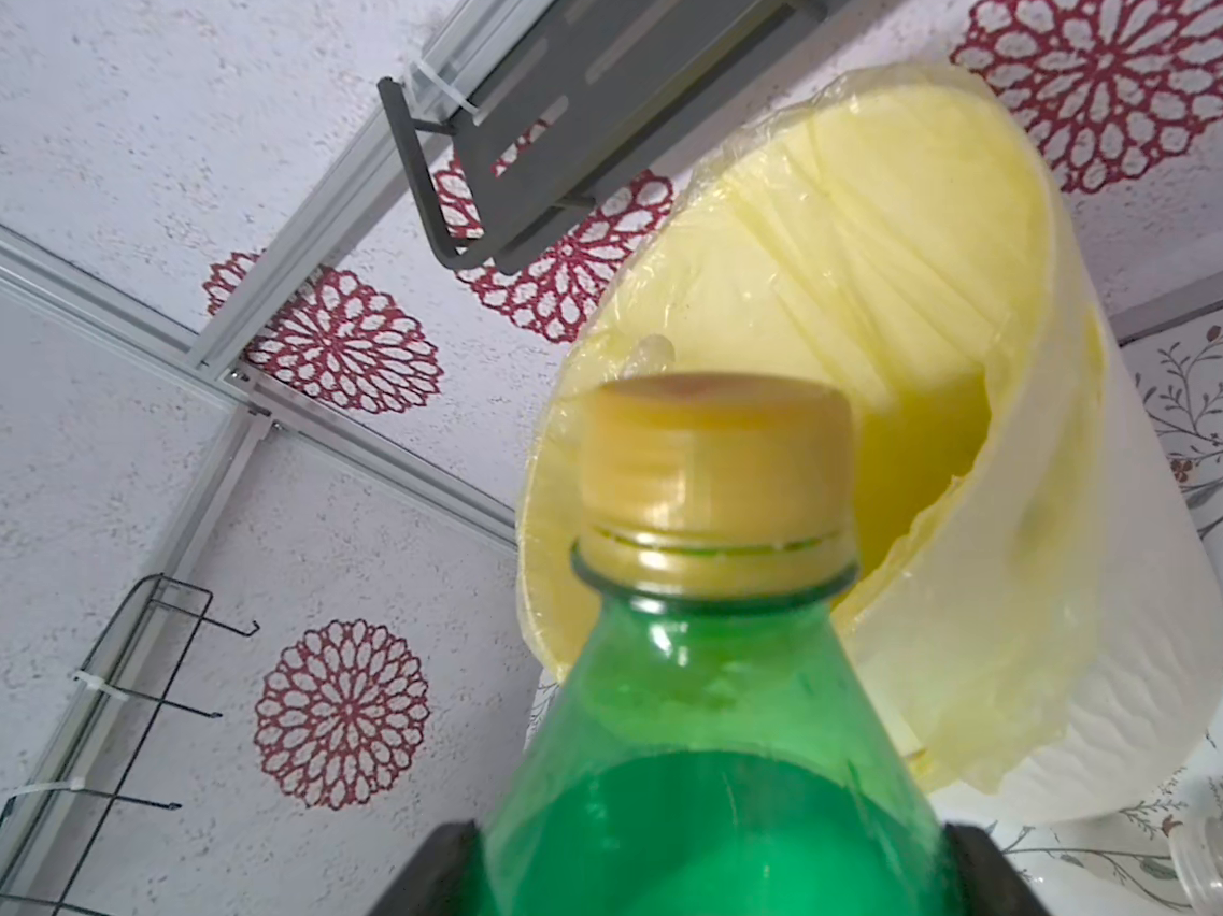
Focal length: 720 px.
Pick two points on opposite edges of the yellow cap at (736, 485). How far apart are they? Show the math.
Real size ~ 3.0 cm
Endpoints: (580, 485), (852, 485)
Size in pixels = 852 - 580 = 272 px
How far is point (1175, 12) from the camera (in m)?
0.390
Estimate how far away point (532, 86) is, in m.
0.404
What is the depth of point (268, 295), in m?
0.595
